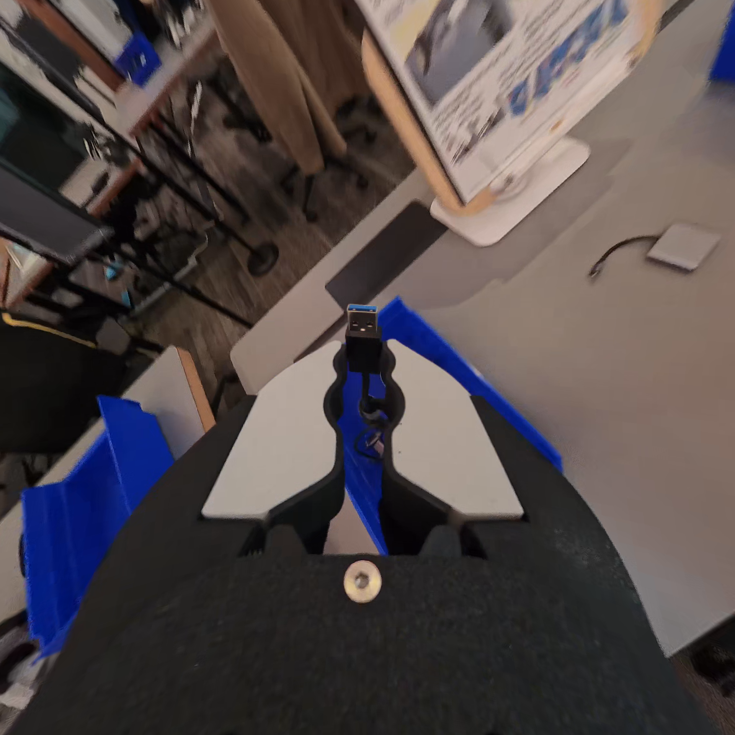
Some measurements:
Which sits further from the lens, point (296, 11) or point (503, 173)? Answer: point (296, 11)
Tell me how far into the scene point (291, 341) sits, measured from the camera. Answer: 64.7 centimeters
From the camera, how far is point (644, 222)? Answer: 43.2 centimeters
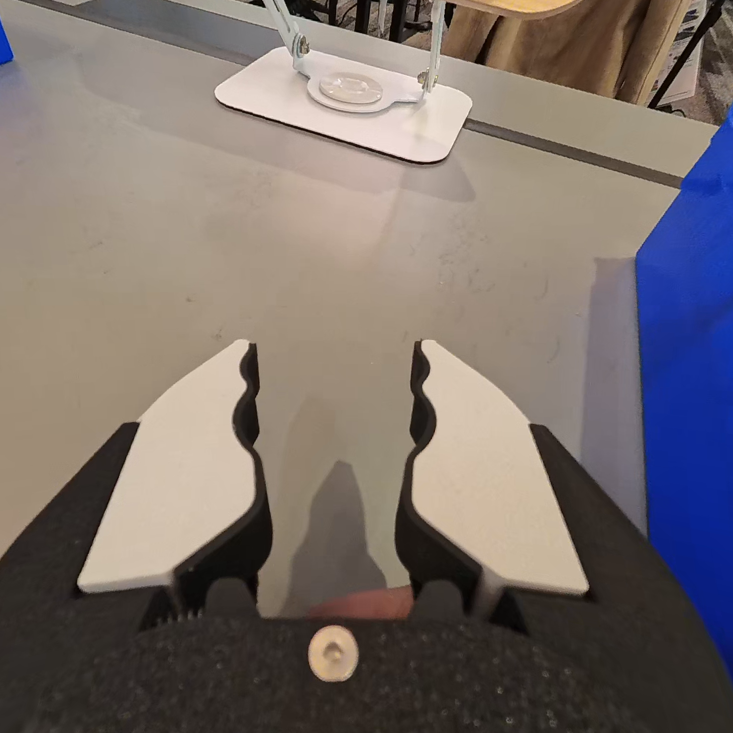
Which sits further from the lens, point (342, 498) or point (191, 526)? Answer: point (342, 498)
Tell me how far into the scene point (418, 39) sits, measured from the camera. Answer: 276.5 centimeters
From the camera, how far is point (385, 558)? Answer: 16.3 centimeters
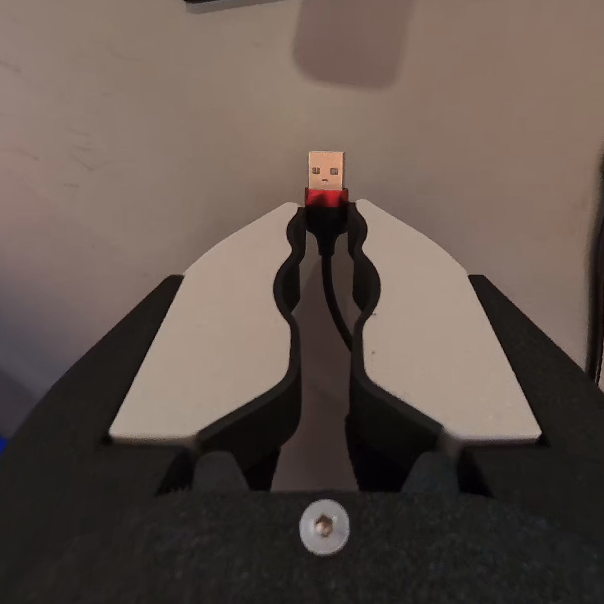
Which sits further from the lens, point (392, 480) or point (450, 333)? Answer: point (392, 480)
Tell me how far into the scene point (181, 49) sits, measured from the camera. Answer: 18.0 centimeters
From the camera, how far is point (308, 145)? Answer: 17.4 centimeters
